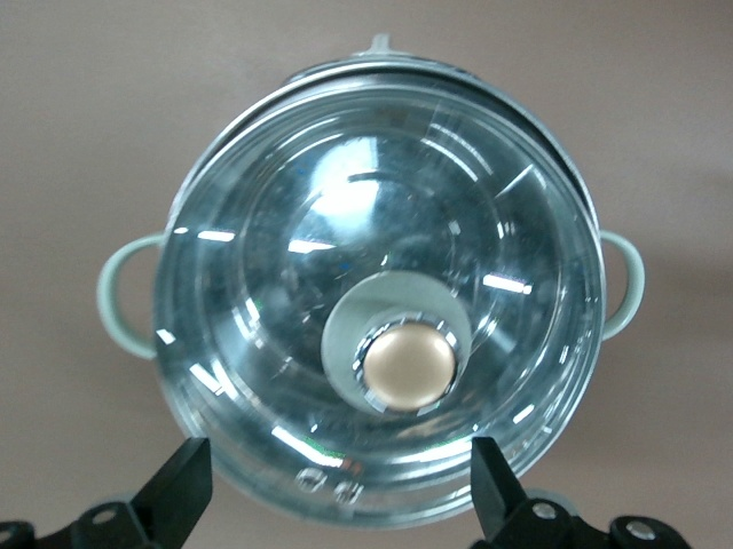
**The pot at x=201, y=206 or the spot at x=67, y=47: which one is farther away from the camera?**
spot at x=67, y=47

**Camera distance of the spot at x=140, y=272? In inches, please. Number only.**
14.0

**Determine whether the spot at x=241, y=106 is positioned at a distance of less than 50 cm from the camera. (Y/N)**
Y

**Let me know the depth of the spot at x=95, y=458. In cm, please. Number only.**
38.8

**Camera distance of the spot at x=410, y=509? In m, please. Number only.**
0.250

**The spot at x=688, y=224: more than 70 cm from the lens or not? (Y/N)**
N

